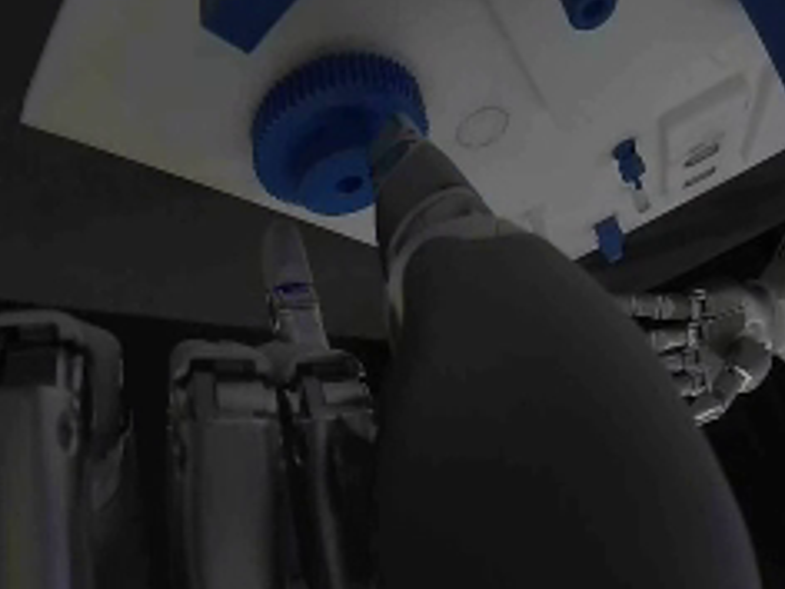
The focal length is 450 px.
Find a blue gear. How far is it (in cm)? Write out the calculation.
Location: (314, 131)
Opposite edges: (281, 197), (387, 61)
Apparent span = √((387 − 281)² + (197 − 61)²) = 172 px
Real span ≈ 5.4 cm
Depth = focal length × real span ÷ apparent span = 450 × 5.4 ÷ 172 = 14.1 cm
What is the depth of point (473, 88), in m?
0.16
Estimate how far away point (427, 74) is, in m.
0.14
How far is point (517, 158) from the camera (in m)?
0.20
